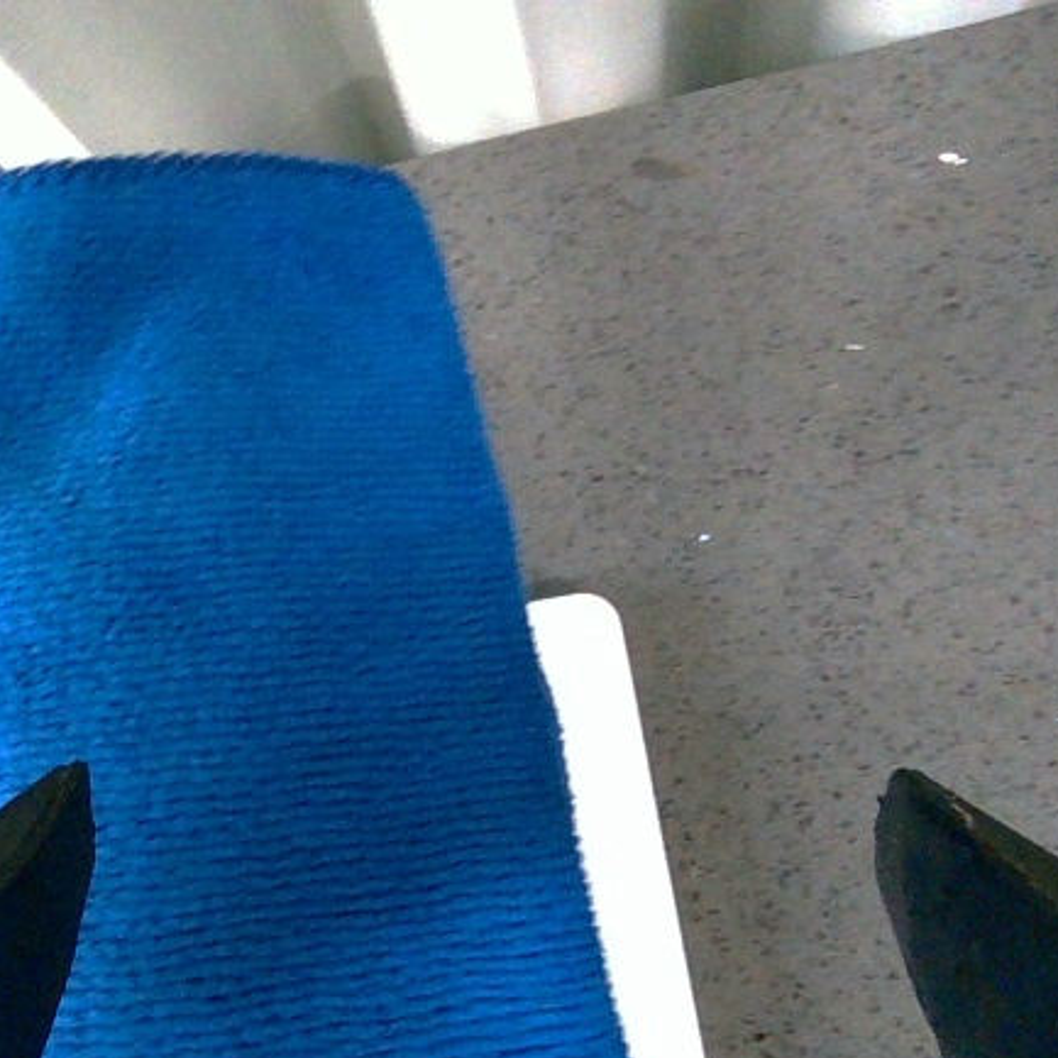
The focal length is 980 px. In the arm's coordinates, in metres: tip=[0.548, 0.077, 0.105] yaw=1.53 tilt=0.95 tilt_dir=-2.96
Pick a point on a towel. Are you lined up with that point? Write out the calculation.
Towel: at (228, 585)
Going straight down, the gripper lands at: (525, 853)
Gap right in the image ≈ -0.037 m
Gap up in the image ≈ 0.036 m
Image right, in the arm's axes = (cos(yaw), sin(yaw)) = (cos(1.53), sin(1.53)) = (0.041, 0.999)
Image up, in the arm's axes = (-sin(yaw), cos(yaw)) = (-0.999, 0.041)
Move = gap right * image right + gap up * image up = -0.037 * (0.041, 0.999) + 0.036 * (-0.999, 0.041) = (-0.037, -0.035) m
New position = tip + move = (0.548, 0.077) + (-0.037, -0.035) = (0.511, 0.042) m
Length of the move = sqrt((-0.037)^2 + (-0.035)^2) = 0.051 m
Lined up (within 0.02 m)? 0.051 >= 0.02, so no
